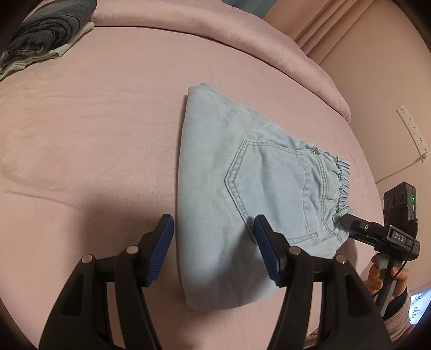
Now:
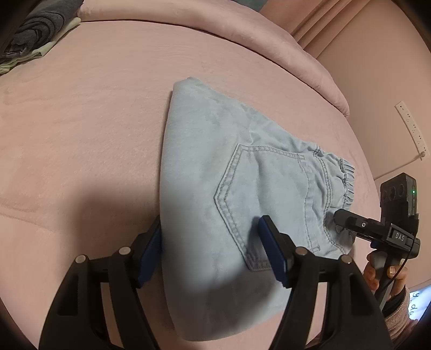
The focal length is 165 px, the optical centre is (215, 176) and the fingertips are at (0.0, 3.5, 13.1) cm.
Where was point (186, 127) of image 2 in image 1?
[200, 125]
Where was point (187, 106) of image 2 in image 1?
[201, 108]
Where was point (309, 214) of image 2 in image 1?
[307, 203]
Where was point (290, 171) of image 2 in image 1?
[288, 163]
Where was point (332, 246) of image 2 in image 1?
[329, 234]
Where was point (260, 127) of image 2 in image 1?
[262, 127]
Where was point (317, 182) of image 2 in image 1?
[314, 175]
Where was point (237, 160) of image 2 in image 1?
[243, 152]
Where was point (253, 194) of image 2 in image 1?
[257, 180]
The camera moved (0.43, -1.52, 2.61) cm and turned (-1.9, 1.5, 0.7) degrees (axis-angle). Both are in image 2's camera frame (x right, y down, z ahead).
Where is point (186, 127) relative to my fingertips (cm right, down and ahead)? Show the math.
In image 1: (200, 125)
Lens distortion: small
With the camera's turn undone = (200, 125) rotated by (1.9, -1.5, -0.7) degrees = (195, 119)
Disparity in x = 195 − 186 = 9 px, too small to triangulate
Depth ≈ 12.1 cm
Right of the camera = (x − centre x) × depth ÷ focal length = (186 − 215) × 12.1 ÷ 165 = -2.1 cm
Down from the camera = (y − centre y) × depth ÷ focal length = (127 − 176) × 12.1 ÷ 165 = -3.6 cm
Offset = (right, down, depth) − fingertips = (-2.1, -3.6, 12.1) − (0.0, 3.5, 13.1) = (-2.1, -7.1, -1.0) cm
Between the fingers? no
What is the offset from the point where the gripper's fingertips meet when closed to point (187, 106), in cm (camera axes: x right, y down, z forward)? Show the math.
In image 1: (201, 108)
Lens distortion: small
With the camera's turn undone = (201, 108) rotated by (1.9, -1.5, -0.7) degrees = (196, 102)
Disparity in x = 196 − 187 = 9 px, too small to triangulate
Depth ≈ 12.9 cm
Right of the camera ≈ -2.3 cm
Down from the camera ≈ -5.9 cm
Offset = (right, down, depth) − fingertips = (-2.3, -5.9, 12.9) − (0.0, 3.5, 13.1) = (-2.3, -9.4, -0.2) cm
Between the fingers? no
